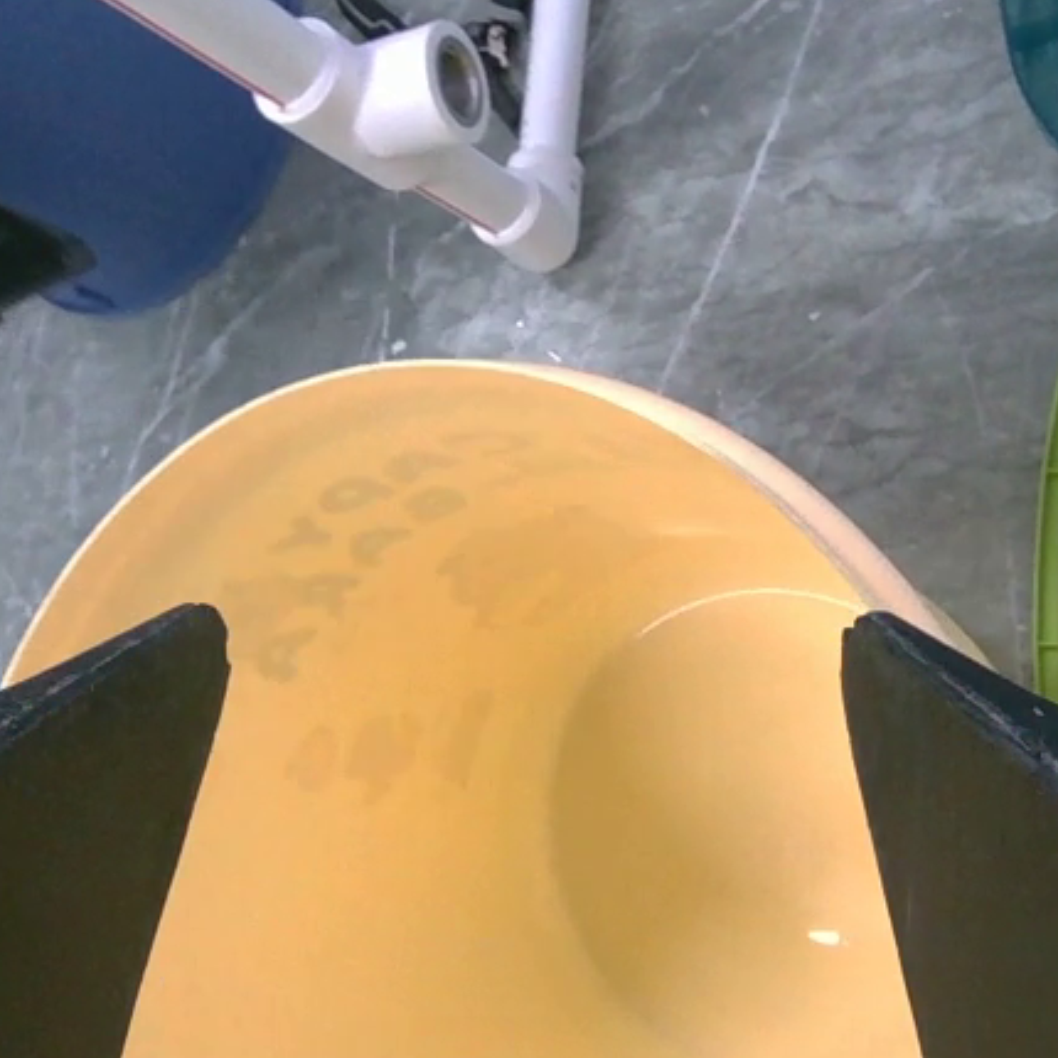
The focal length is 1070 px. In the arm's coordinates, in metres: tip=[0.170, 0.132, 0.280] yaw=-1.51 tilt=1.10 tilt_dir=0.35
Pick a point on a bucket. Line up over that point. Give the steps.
Bucket: pixel (527, 884)
Going straight down, the gripper lands at: (922, 656)
Gap right in the picture ~ -0.106 m
Gap up in the picture ~ -0.073 m
Picture right, in the arm's axes = (cos(yaw), sin(yaw)) = (cos(-1.51), sin(-1.51)) = (0.061, -0.998)
Picture up, in the arm's axes = (-sin(yaw), cos(yaw)) = (0.998, 0.061)
Move = gap right * picture right + gap up * picture up = -0.106 * (0.061, -0.998) + (-0.073) * (0.998, 0.061) = (-0.079, 0.101) m
New position = tip + move = (0.170, 0.132) + (-0.079, 0.101) = (0.091, 0.233) m
Length of the move = sqrt((-0.079)**2 + 0.101**2) = 0.128 m
Already lined up (within 0.02 m)? 0.128 >= 0.02, so no
